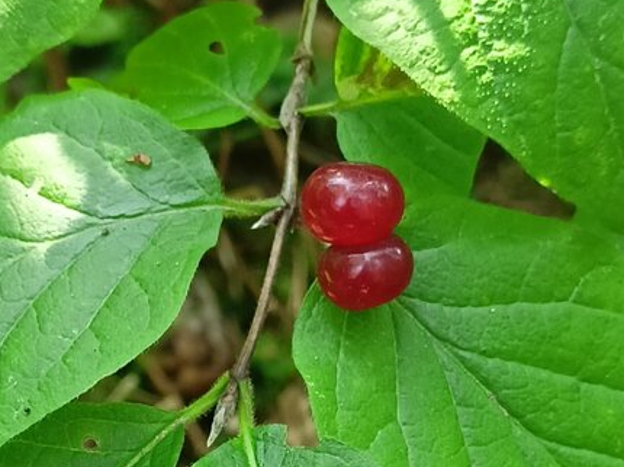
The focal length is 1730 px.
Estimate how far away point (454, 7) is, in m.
0.131
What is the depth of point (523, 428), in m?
0.142
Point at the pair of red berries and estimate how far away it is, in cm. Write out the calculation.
Position in the image: (359, 234)
Edge pixels: (343, 163), (373, 305)
Span in pixels = √((373 - 343)² + (305 - 163)²) = 145 px
Actual span ≈ 1.2 cm
Distance from the camera = focal length × actual span / span in pixels = 1730 × 1.2 / 145 = 14.3 cm
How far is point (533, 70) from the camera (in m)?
0.132
